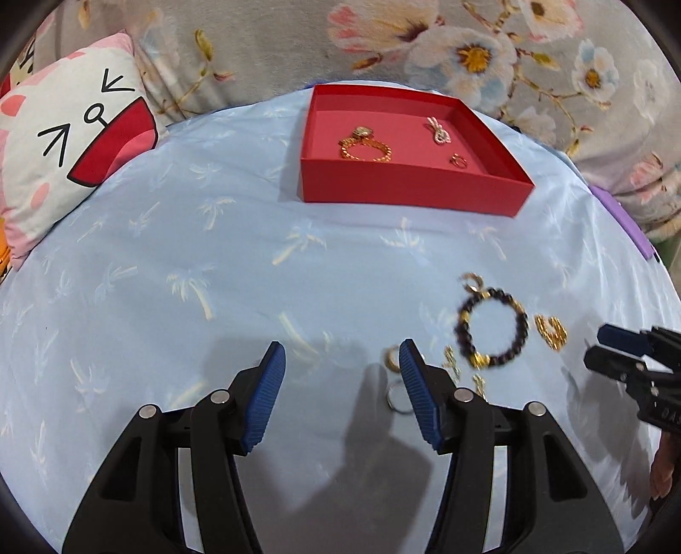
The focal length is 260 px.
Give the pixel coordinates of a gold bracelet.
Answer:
(365, 150)

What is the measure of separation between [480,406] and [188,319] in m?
0.164

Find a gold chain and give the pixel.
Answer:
(551, 331)

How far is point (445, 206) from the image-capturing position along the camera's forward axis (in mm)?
239

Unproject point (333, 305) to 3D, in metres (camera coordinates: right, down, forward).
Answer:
(-0.005, 0.018, 0.163)

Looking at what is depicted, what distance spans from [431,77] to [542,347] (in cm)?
46.5

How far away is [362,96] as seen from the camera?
34.3cm

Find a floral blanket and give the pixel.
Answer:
(426, 51)

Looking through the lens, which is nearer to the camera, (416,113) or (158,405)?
(158,405)

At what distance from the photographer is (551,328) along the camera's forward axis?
0.515 ft

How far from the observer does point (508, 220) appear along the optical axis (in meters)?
0.245

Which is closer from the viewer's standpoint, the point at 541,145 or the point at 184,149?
the point at 184,149

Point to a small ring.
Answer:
(459, 161)

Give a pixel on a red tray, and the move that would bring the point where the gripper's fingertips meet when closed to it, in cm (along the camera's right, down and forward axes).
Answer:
(409, 188), offset (6.2, -11.5, 9.1)

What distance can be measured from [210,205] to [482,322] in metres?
0.255

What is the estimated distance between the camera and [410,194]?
0.227m

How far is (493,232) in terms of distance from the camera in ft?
0.747

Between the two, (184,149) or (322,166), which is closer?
(322,166)

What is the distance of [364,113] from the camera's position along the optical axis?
0.358 meters

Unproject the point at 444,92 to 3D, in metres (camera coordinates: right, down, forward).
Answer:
(0.195, -0.345, 0.374)

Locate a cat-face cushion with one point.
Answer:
(64, 145)

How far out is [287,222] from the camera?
21.4cm

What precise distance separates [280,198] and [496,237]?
213 millimetres
